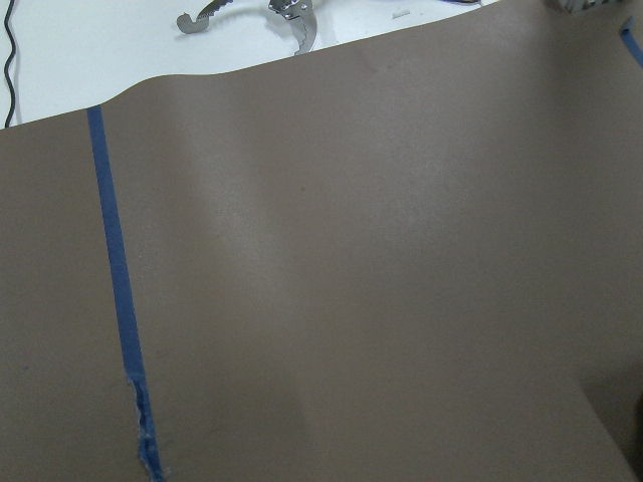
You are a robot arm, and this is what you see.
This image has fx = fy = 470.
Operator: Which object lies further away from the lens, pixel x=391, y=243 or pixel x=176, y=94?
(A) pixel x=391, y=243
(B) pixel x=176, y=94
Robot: B
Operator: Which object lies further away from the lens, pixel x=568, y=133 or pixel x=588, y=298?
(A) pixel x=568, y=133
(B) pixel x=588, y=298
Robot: A
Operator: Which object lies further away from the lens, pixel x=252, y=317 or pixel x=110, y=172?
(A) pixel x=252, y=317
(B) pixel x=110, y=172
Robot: B
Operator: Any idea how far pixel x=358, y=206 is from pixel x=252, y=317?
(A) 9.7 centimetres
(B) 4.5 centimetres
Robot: A
